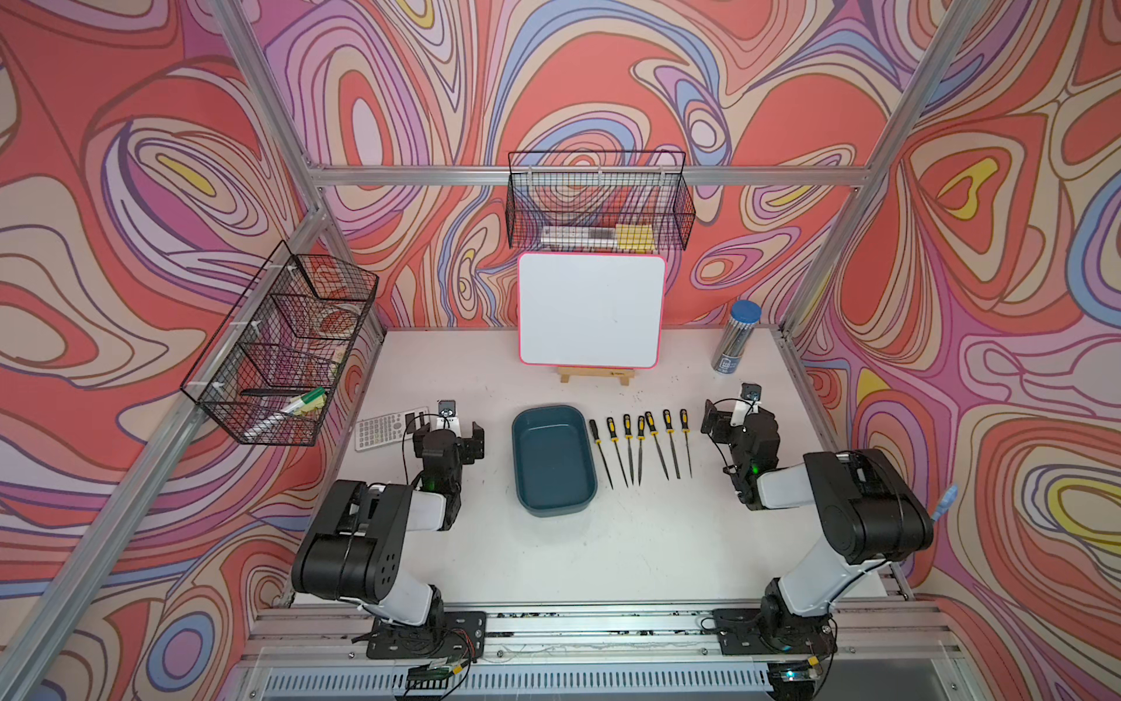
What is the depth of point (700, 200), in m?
0.98
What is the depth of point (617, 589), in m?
0.81
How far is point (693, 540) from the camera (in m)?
0.86
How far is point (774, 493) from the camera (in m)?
0.68
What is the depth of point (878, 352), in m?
0.90
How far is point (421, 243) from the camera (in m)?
1.06
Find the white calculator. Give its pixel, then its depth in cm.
(377, 430), 99.9 cm
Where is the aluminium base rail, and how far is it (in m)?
(529, 651), 0.738 m
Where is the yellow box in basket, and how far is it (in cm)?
(630, 239), 83.8 cm
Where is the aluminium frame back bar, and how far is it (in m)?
(848, 176), 0.912 m
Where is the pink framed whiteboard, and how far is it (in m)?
(575, 309), 1.026 m
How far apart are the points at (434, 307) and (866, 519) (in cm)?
107.0
